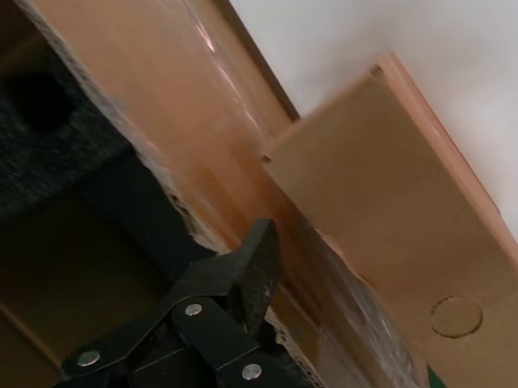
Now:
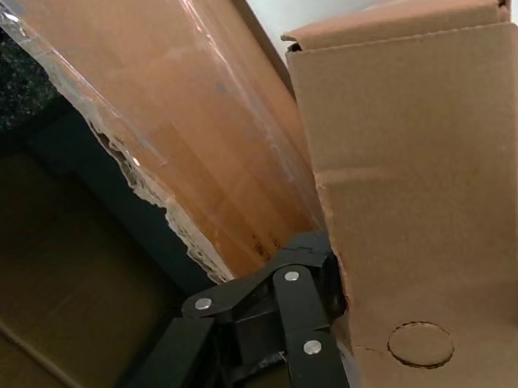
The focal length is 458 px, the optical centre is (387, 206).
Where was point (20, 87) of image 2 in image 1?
[83, 147]
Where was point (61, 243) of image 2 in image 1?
[101, 280]
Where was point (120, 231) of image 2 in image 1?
[151, 269]
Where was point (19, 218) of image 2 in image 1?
[66, 258]
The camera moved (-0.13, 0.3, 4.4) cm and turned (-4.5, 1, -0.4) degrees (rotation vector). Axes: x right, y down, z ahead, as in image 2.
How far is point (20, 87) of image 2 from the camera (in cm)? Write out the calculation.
Same point in image 1: (83, 147)
Lens distortion: small
Without the rotation = (83, 147) rotated by (4.5, -1, 0.4) degrees = (68, 107)
Parallax in x = 68 - 20 = 48 px
Pixels from centre = 68 - 387 = -319 px
Depth = (focal length * move right - pixels from centre * move ahead) / parallax = (458 * (-0.13) - (-319) * 4.4) / 48 = (-59.54 - (-1403.6)) / 48 = 1344.06 / 48 = 28.0 cm
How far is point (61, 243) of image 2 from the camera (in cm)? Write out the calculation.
Same point in image 1: (101, 280)
Lens distortion: small
Without the rotation = (101, 280) rotated by (4.5, -1, 0.4) degrees = (92, 242)
Parallax in x = 92 - 61 = 31 px
Pixels from centre = 92 - 387 = -295 px
Depth = (focal length * move right - pixels from centre * move ahead) / parallax = (458 * (-0.13) - (-295) * 4.4) / 31 = (-59.54 - (-1298)) / 31 = 1238.46 / 31 = 40.0 cm
